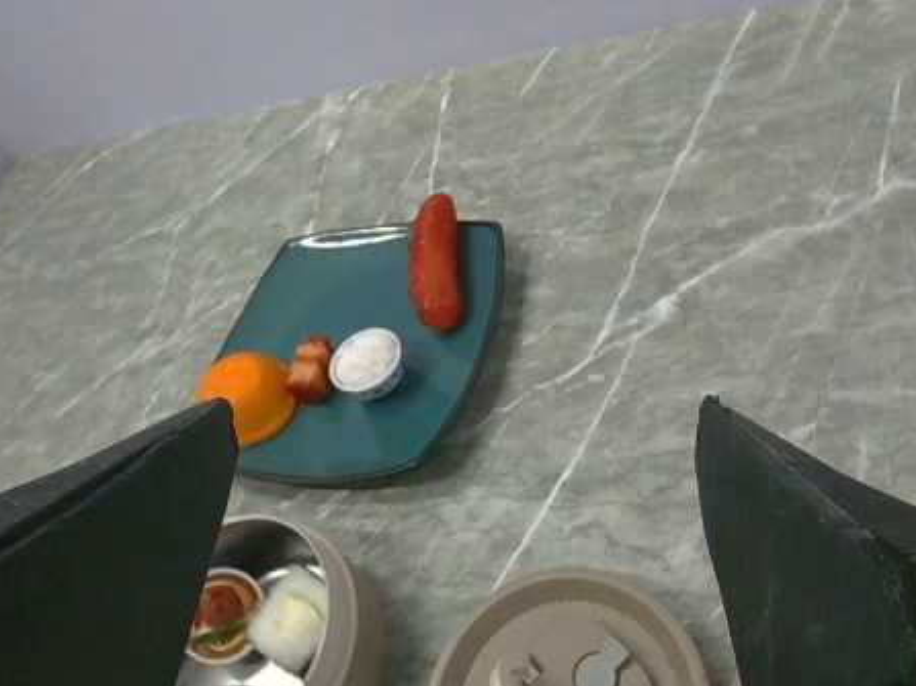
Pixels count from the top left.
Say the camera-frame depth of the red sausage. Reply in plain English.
Its depth is about 19 inches.

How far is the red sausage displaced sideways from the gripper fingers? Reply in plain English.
Around 1 inch to the left.

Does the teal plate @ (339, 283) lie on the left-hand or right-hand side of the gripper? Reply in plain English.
Left!

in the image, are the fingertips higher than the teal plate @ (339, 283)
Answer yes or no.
No.

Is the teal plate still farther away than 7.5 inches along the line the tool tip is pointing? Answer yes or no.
yes

